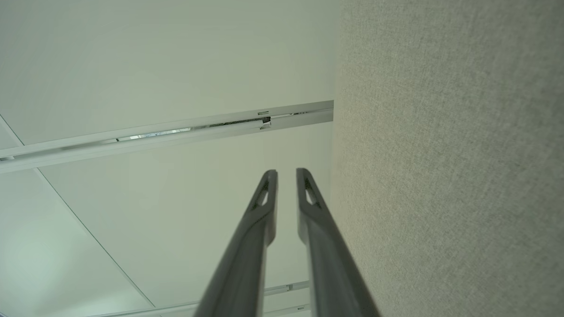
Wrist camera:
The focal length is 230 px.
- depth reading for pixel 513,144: 12.3 cm
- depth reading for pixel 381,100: 25.2 cm
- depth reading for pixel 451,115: 16.1 cm
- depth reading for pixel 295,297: 124.9 cm
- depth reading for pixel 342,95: 37.2 cm
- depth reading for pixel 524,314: 12.5 cm
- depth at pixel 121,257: 101.6 cm
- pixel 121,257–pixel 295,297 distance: 88.1 cm
